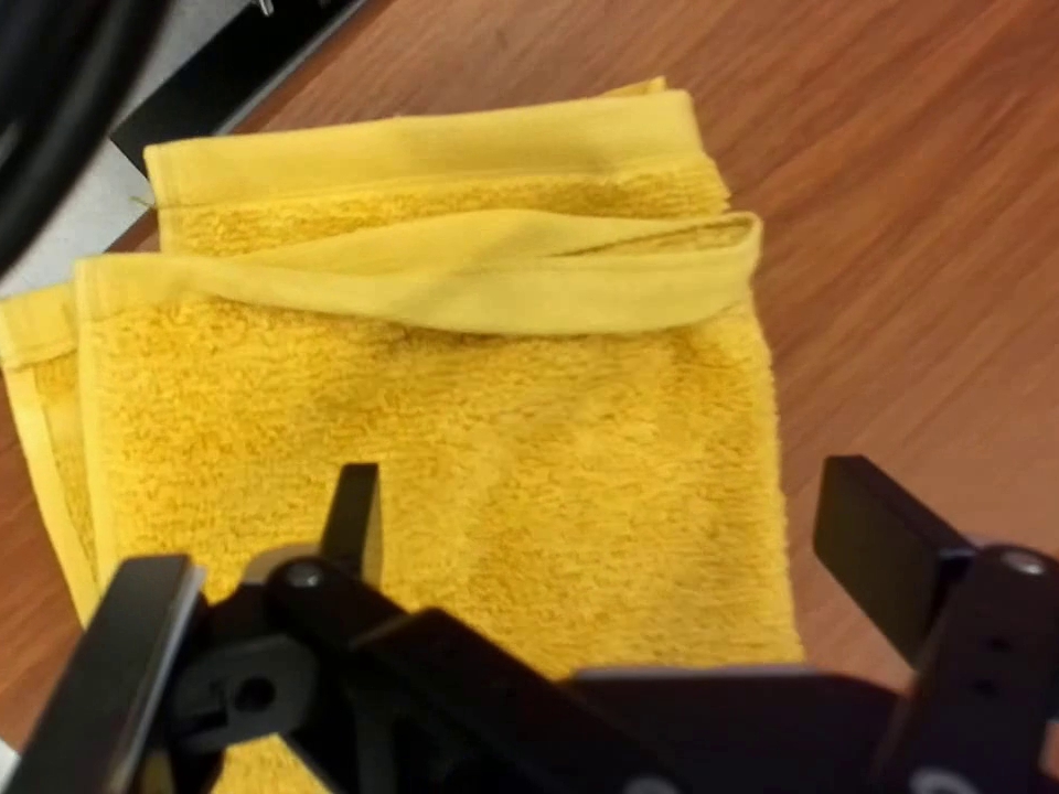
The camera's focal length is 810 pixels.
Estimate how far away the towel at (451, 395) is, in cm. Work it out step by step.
Real span ≈ 18.4 cm
Opposite edges: (19, 436), (770, 365)
Span in the image = sqrt((770 - 19)^2 + (436 - 365)^2) = 754 px
Distance from the camera = focal length * real span / span in the image = 810 * 18.4 / 754 = 19.8 cm
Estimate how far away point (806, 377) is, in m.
0.22
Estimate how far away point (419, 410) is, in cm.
19.8
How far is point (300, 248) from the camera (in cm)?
18.8
